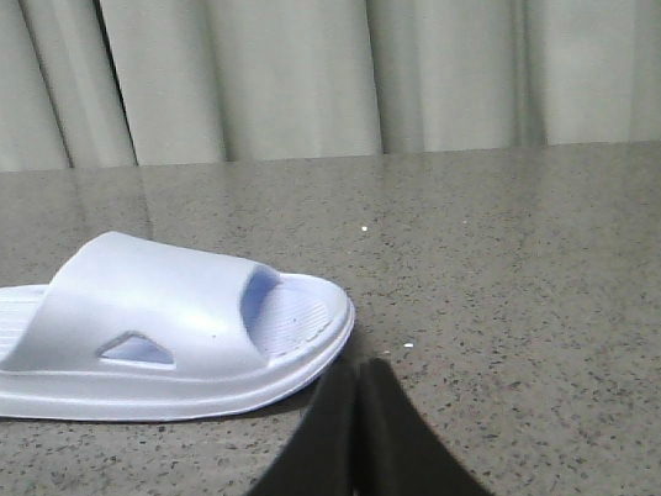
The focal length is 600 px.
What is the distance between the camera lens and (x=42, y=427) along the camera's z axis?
0.263m

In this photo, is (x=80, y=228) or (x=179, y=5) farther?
(x=179, y=5)

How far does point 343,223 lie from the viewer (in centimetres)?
44.9

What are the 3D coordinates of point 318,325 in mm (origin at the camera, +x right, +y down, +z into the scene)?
(-5, 34, 268)

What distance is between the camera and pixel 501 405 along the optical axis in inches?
9.66

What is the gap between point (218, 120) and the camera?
0.640 m

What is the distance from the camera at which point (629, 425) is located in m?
0.227

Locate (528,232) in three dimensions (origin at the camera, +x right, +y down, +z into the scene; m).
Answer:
(0.133, -0.010, 0.402)

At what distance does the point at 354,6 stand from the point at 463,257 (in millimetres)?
311

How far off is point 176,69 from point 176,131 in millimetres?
62

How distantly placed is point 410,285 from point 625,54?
37.1cm

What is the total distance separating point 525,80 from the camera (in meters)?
0.598

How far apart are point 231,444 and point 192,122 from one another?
1.486 feet

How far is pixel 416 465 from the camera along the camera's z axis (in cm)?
7.8

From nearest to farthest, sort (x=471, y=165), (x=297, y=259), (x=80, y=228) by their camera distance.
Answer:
(x=297, y=259)
(x=80, y=228)
(x=471, y=165)

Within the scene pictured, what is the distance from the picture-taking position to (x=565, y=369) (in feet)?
0.861

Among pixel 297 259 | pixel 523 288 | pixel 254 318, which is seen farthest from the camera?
pixel 297 259

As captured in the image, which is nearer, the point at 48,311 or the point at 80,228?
the point at 48,311

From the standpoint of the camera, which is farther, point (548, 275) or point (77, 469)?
point (548, 275)

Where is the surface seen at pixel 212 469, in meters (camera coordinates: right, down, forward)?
(-0.044, 0.083, 0.229)

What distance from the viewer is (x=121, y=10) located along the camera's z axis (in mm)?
590

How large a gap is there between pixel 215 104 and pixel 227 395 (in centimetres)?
44.2

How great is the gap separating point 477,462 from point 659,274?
0.185m
